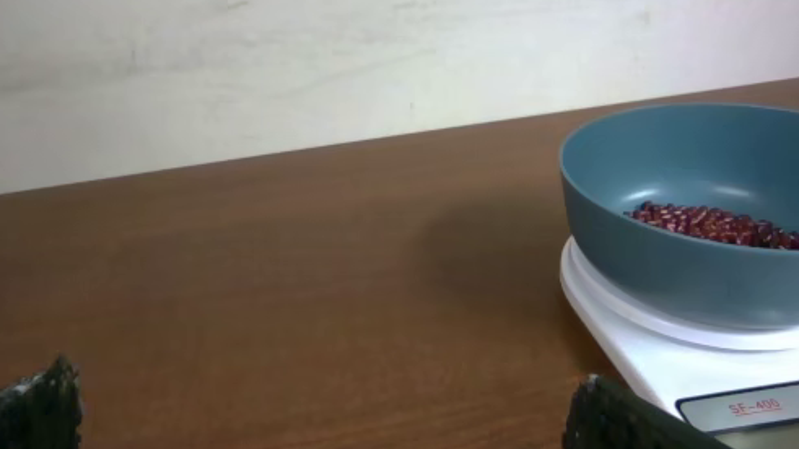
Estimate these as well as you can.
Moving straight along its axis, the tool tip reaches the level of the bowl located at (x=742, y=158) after 25 cm.
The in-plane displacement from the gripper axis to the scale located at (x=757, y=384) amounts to 21 cm to the right and 11 cm down.
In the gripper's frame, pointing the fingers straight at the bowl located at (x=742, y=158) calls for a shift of 26 cm to the right and 4 cm down.
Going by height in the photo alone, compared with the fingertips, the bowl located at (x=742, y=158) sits higher.
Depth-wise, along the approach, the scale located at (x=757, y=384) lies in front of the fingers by 12 cm.
